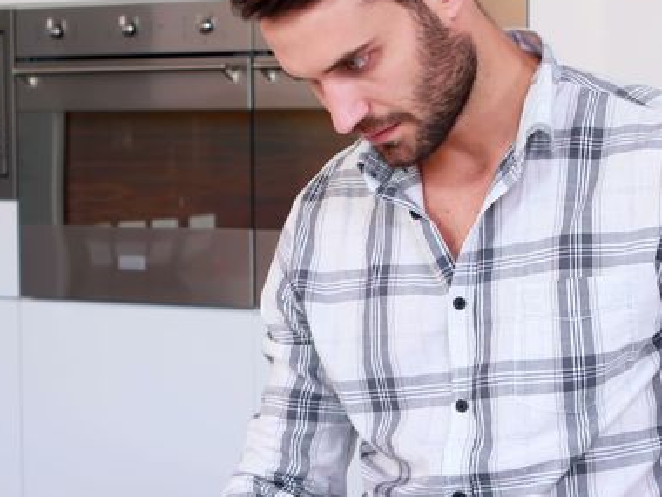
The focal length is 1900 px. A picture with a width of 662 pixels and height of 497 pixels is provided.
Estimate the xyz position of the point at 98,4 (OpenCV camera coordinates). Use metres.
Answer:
(-0.45, -0.47, 3.72)

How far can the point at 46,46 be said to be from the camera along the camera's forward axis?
12.5 ft

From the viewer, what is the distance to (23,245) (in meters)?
3.86

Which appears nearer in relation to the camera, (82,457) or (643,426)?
(643,426)

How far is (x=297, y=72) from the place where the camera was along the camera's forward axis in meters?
1.71

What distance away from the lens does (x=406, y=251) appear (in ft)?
5.93

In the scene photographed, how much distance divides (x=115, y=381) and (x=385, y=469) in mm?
1954

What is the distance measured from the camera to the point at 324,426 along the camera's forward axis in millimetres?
1903

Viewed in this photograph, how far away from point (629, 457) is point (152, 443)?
2051 millimetres

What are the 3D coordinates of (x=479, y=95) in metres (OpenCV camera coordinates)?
(0.14, -0.14, 1.77)

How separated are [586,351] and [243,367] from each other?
1.89 m

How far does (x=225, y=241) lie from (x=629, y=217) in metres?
1.94

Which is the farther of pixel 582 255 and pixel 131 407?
pixel 131 407

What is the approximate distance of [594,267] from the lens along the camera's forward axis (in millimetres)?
1711

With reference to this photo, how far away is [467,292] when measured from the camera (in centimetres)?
174

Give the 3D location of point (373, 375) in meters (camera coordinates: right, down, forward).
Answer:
(0.04, 0.12, 1.80)

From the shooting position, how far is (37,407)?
384cm

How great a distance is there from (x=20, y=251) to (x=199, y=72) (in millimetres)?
564

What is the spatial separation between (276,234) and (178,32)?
431 mm

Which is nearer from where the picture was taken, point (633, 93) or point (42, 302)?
point (633, 93)

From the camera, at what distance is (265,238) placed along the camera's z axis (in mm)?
3547
